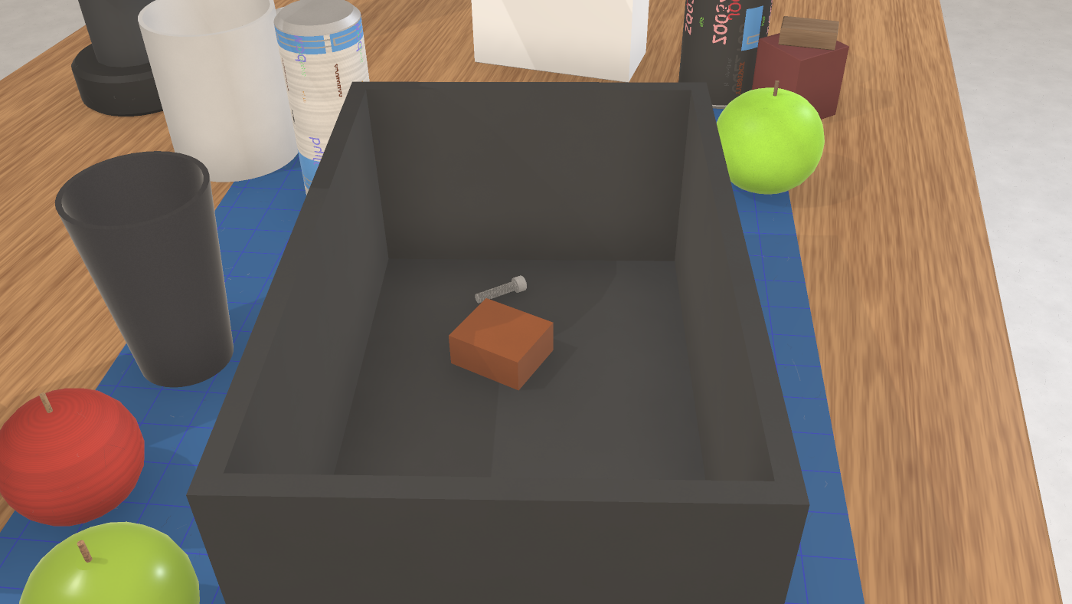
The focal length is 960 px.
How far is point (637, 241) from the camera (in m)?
0.596
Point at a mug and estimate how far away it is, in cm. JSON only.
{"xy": [221, 83], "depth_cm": 64.5}
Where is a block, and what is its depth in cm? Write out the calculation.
Location: (808, 33)
Opposite edges: (780, 30), (836, 35)
Span in pixels = sqrt((836 - 780)**2 + (35 - 30)**2) = 56 px
Physical span ~ 4.1 cm
Depth = focal length * physical span / span in pixels = 960 * 4.1 / 56 = 70.3 cm
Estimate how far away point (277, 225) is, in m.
0.646
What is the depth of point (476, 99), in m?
0.538
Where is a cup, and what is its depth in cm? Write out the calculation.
Location: (155, 260)
Opposite edges: (115, 157), (224, 366)
Span in pixels = sqrt((224 - 115)**2 + (366 - 157)**2) = 236 px
Physical span ~ 12.4 cm
Depth = focal length * physical span / span in pixels = 960 * 12.4 / 236 = 50.4 cm
